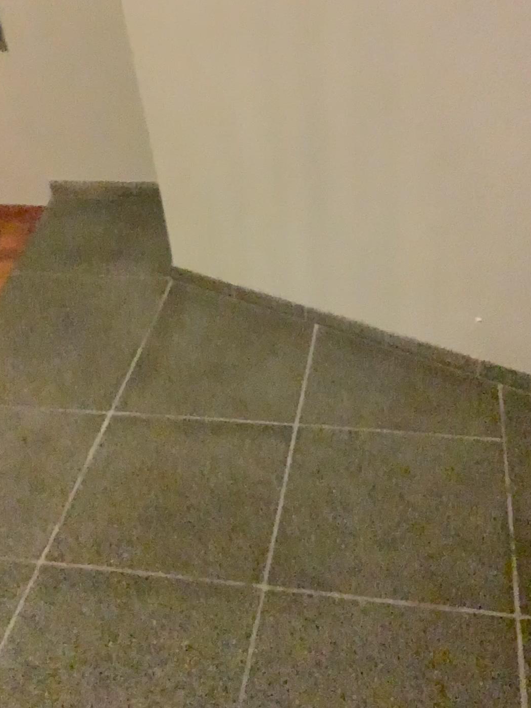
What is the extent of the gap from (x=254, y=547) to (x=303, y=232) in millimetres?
1011

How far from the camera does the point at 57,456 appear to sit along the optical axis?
7.78ft

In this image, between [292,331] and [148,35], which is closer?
[148,35]

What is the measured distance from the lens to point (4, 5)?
314 centimetres

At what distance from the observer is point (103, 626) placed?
1.93 m

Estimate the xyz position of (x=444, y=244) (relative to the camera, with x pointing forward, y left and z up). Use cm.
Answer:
(229, -51, 31)

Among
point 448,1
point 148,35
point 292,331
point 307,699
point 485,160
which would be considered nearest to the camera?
point 307,699

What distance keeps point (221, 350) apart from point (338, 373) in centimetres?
41

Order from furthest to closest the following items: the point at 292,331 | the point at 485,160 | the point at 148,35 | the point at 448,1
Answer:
the point at 292,331, the point at 148,35, the point at 485,160, the point at 448,1

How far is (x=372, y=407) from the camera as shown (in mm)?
2426

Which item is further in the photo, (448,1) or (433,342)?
(433,342)

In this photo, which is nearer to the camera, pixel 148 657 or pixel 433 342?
pixel 148 657

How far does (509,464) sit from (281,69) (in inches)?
49.3

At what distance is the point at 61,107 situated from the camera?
11.2ft

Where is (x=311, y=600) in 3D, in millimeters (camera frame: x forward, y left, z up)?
(1937, -108, -575)

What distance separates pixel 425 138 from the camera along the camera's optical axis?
2.13 meters

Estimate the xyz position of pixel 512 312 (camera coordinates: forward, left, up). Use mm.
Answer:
(2306, -699, 118)

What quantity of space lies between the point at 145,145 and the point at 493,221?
6.06 feet

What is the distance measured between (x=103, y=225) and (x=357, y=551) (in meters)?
1.95

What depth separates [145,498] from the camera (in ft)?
7.31

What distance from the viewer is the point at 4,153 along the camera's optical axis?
142 inches

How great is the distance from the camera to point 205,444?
237cm

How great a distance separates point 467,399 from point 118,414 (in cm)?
105
